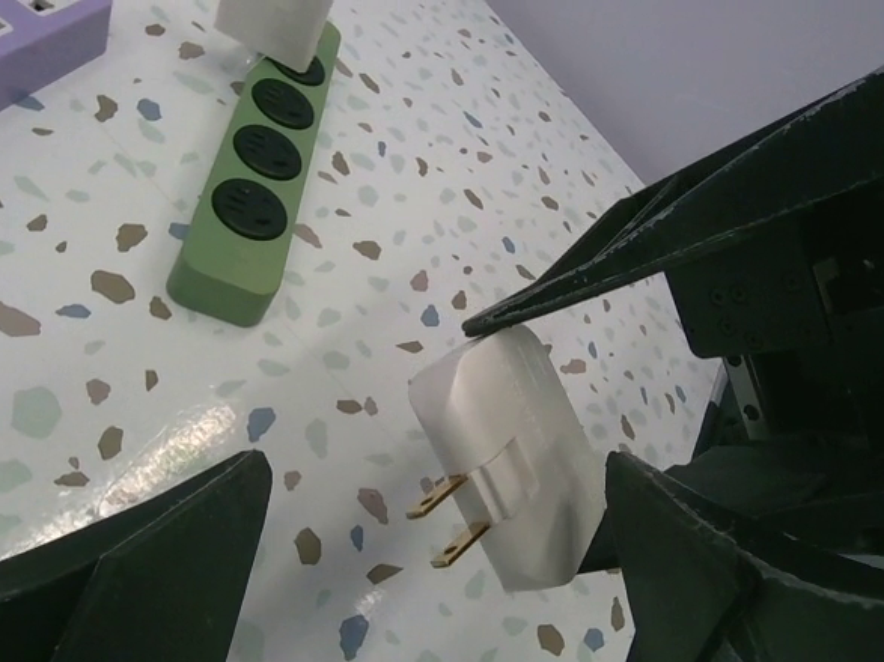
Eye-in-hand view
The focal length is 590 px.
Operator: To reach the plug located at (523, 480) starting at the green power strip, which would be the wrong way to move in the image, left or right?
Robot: left
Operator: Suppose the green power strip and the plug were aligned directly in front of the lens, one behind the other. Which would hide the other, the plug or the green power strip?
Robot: the plug
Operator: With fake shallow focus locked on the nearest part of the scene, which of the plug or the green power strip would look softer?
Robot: the green power strip
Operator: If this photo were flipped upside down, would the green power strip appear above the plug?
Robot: no
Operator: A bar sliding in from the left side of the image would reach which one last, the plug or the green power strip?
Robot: the plug
